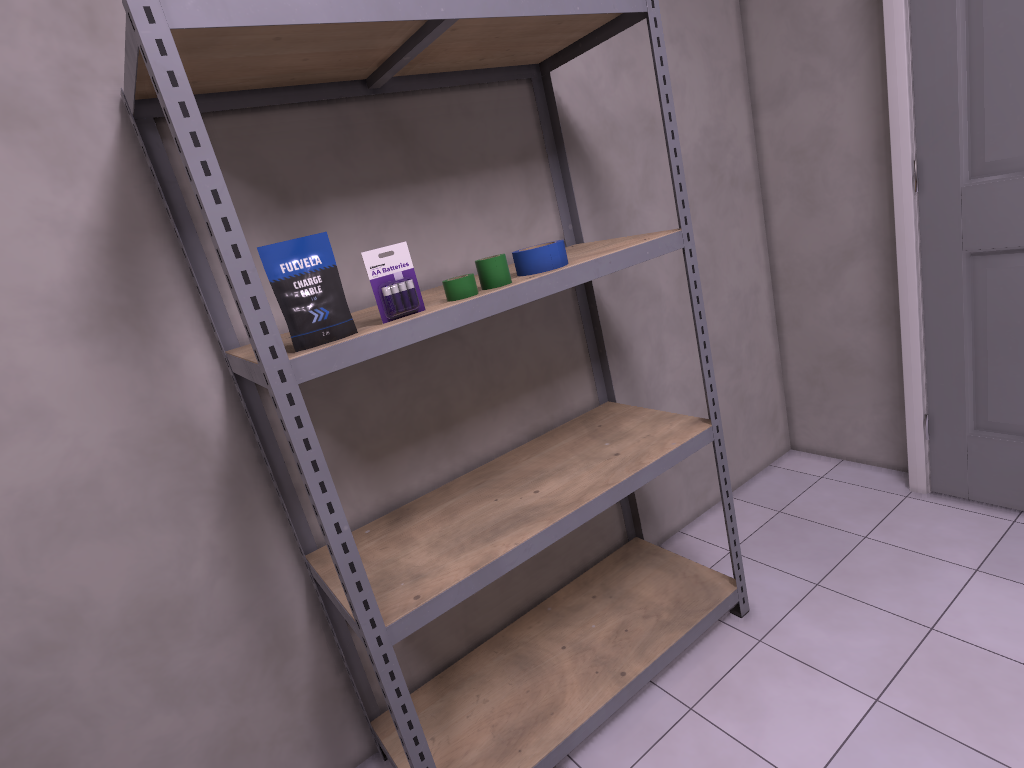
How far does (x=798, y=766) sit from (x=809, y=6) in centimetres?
213.5

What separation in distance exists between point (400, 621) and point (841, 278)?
1.896 meters

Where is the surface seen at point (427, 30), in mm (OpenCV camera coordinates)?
(-155, -647, 1058)

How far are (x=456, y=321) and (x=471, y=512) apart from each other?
1.685 feet

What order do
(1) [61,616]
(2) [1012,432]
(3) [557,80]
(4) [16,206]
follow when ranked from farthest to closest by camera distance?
(2) [1012,432] → (3) [557,80] → (1) [61,616] → (4) [16,206]

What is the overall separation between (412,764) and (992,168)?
2.013m

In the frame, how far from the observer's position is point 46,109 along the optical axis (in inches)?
39.98

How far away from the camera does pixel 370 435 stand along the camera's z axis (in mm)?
1411

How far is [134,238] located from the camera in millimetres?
1105

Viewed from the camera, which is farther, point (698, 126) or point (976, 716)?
point (698, 126)

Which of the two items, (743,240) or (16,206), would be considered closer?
(16,206)

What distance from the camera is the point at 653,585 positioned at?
1712 mm

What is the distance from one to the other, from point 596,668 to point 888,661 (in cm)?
70.1

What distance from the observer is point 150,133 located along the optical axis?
1.097 meters

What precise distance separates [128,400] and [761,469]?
2.189 metres

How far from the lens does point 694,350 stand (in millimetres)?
2062

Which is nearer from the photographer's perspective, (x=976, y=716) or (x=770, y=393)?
(x=976, y=716)

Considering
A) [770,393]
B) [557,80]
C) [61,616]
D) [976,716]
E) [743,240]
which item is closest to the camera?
[61,616]

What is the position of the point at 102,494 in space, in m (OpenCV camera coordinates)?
(-0.791, 0.213, 1.117)

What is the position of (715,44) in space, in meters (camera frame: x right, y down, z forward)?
(0.692, -1.155, 1.967)

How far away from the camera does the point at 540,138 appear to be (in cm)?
160.4

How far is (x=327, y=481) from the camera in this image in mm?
930

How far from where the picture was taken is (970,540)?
1.715m
